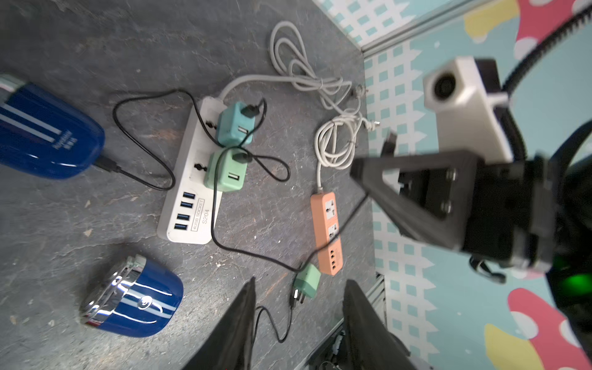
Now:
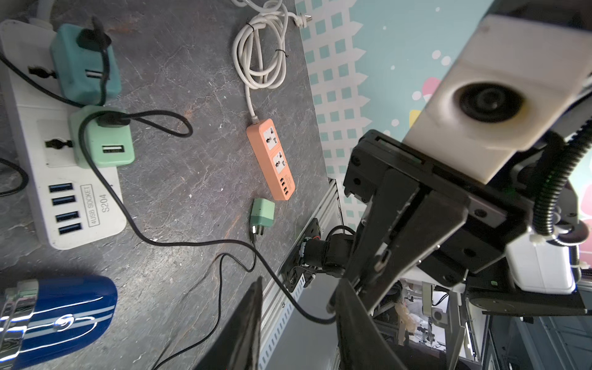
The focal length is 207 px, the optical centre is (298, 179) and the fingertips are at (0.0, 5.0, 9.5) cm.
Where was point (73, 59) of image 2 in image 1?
[235, 119]
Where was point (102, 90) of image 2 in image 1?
[244, 138]
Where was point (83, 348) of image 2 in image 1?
[137, 338]
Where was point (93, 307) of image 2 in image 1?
[165, 300]
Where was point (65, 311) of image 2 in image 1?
[150, 292]
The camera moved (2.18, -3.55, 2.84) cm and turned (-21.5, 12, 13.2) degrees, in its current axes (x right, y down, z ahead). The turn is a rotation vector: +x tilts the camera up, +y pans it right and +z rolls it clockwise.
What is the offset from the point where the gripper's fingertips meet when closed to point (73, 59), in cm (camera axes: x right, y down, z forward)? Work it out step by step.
Same point in image 1: (235, 119)
Lens distortion: small
Corrected for the turn = (235, 119) rotated by (21.5, -12, -13.2) degrees = (136, 35)
Shift in x = 136 - 73 = 63 px
Pixels from centre = 136 - 298 = -162 px
Depth = (focal length · move right - pixels from centre · move ahead) / shift = (207 · 2.18 - (-162) · 2.84) / 63 = (451.26 - (-460.08)) / 63 = 911.34 / 63 = 14.5 cm
Right of the camera ≈ -15.8 cm
Down from the camera ≈ -7.9 cm
Offset = (right, down, depth) - fingertips = (-15.8, -7.9, 14.5) - (0.0, 5.0, 9.5) = (-15.8, -12.9, 5.0) cm
Is that point where the fingertips would close? no
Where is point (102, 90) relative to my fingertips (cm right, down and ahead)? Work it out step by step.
Same point in image 1: (244, 138)
Lens distortion: small
Corrected for the turn = (244, 138) rotated by (21.5, -12, -13.2) degrees = (160, 62)
Shift in x = 160 - 102 = 58 px
Pixels from centre = 160 - 298 = -138 px
Depth = (focal length · move right - pixels from centre · move ahead) / shift = (207 · 2.18 - (-138) · 2.84) / 58 = (451.26 - (-391.92)) / 58 = 843.18 / 58 = 14.5 cm
Right of the camera ≈ -13.8 cm
Down from the camera ≈ -5.9 cm
Offset = (right, down, depth) - fingertips = (-13.8, -5.9, 14.5) - (0.0, 5.0, 9.5) = (-13.8, -10.9, 5.0) cm
Is that point where the fingertips would close? no
